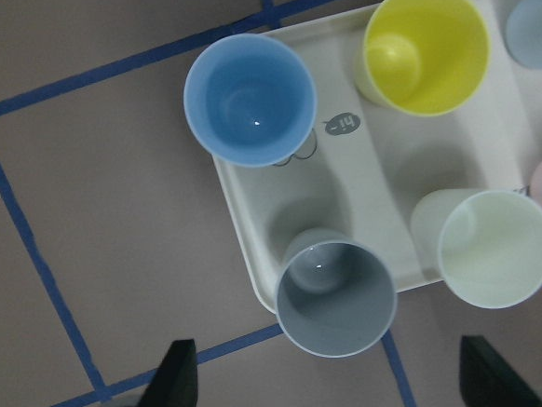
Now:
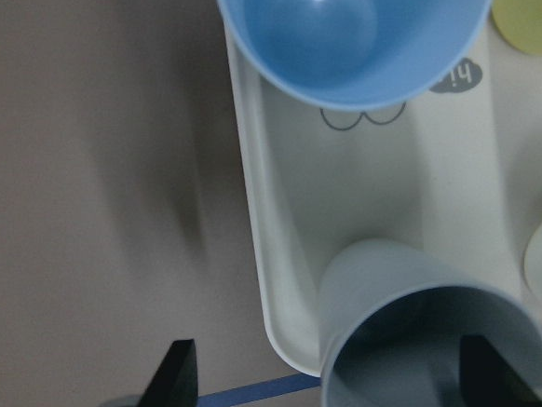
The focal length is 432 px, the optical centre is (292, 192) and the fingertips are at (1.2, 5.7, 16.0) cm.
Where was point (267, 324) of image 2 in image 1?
[255, 289]
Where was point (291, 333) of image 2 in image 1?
[271, 293]
